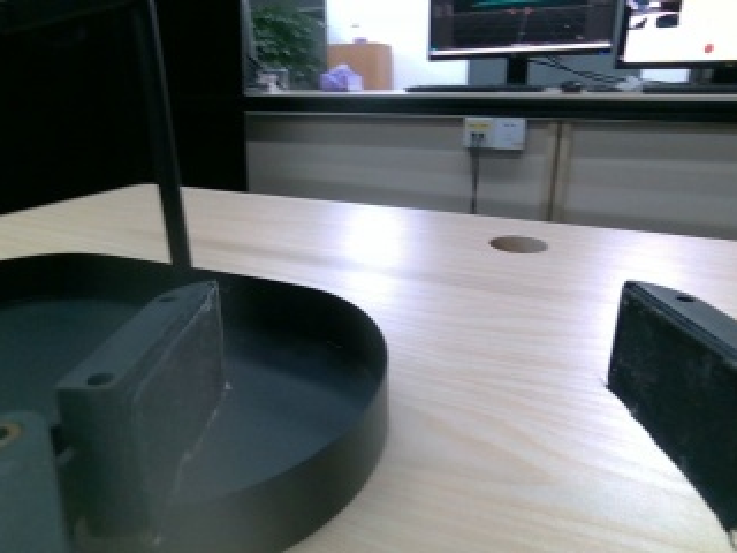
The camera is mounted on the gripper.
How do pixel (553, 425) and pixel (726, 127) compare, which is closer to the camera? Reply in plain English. Pixel (553, 425), I think.
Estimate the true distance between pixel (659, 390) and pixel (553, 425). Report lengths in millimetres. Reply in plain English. Roughly 137 millimetres in a straight line.
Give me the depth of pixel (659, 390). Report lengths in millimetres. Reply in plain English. It's 82 millimetres away.
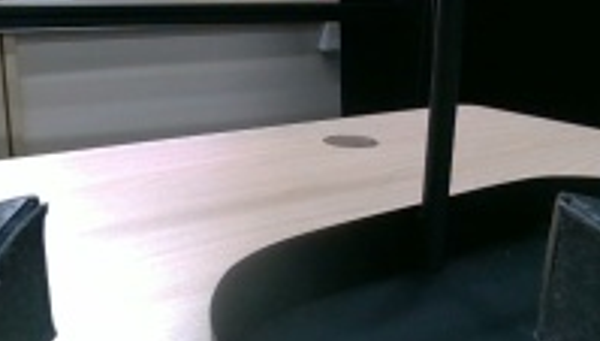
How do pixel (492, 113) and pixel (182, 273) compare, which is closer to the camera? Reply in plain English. Pixel (182, 273), I think.
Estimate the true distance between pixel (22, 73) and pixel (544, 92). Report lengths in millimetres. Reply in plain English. Roughly 1060 millimetres in a straight line.
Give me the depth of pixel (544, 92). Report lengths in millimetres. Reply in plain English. It's 1260 millimetres away.
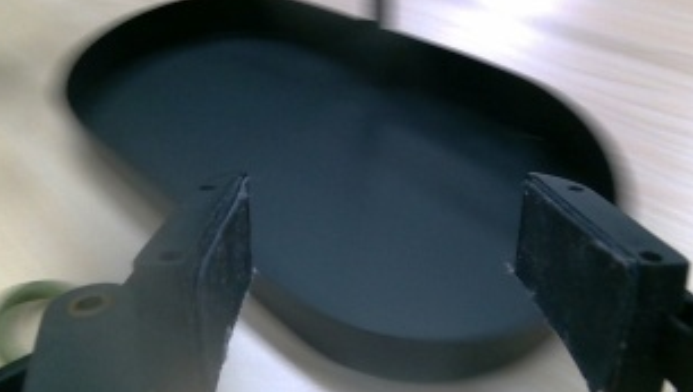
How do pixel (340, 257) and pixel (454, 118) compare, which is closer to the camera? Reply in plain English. Pixel (340, 257), I think.
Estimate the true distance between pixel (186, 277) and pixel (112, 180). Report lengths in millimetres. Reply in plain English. Roughly 192 millimetres in a straight line.
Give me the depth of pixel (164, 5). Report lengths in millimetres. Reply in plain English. It's 308 millimetres away.
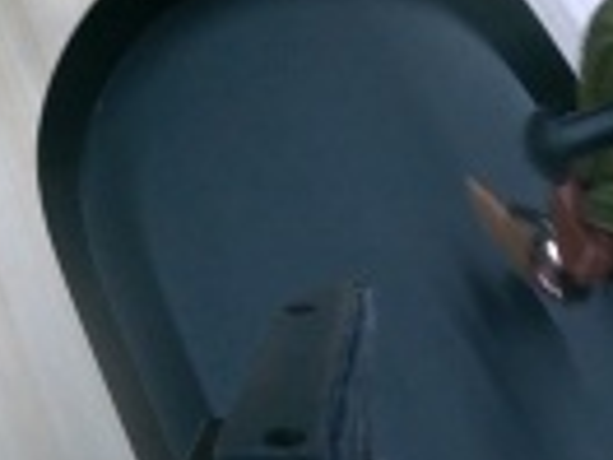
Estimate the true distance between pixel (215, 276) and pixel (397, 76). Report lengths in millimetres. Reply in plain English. Roughly 85 millimetres in a straight line.
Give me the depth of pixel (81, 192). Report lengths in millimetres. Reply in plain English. It's 317 millimetres away.
